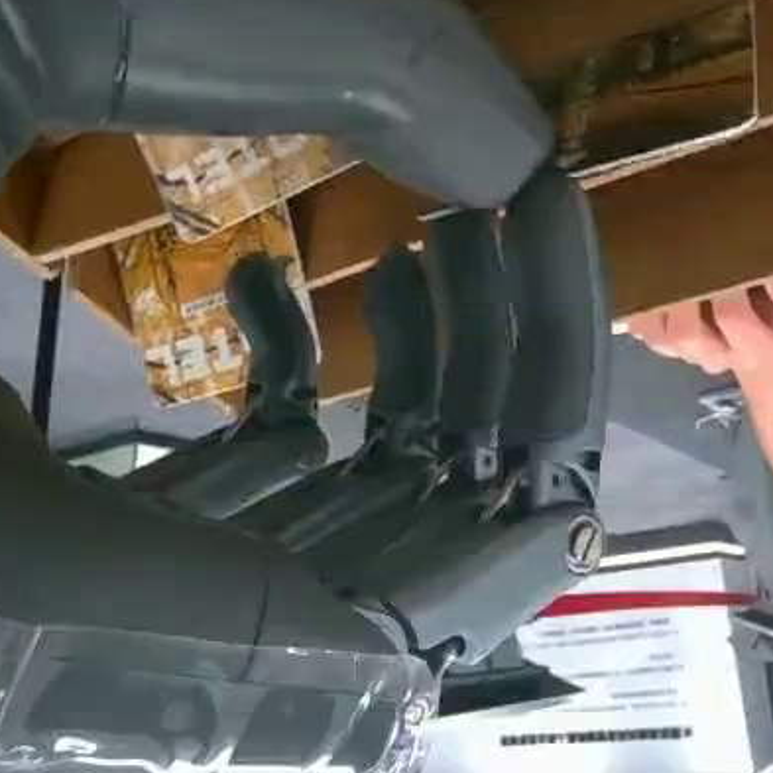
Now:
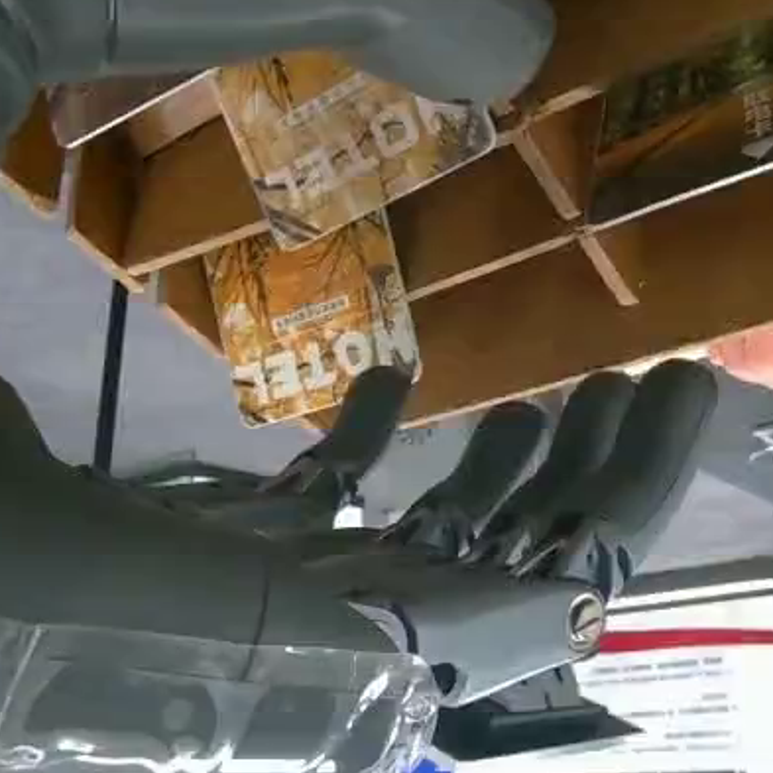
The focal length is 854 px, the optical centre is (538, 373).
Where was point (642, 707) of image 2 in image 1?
[588, 667]
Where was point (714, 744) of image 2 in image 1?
[660, 702]
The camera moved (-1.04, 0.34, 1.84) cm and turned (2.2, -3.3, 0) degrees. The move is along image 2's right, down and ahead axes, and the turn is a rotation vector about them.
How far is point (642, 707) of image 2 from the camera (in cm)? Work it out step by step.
In image 1: (588, 667)
Lens distortion: small
Without the rotation = (588, 667) rotated by (-2.2, 3.3, 0) degrees = (639, 706)
Shift in x = 639 - 642 = -3 px, too small to triangulate
Depth by eye ≈ 593.8 cm
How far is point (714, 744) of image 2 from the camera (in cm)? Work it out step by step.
In image 1: (660, 702)
Lens distortion: small
Without the rotation = (660, 702) rotated by (-2.2, 3.3, 0) degrees = (713, 744)
Shift in x = 713 - 714 = -1 px, too small to triangulate
Depth by eye ≈ 570.1 cm
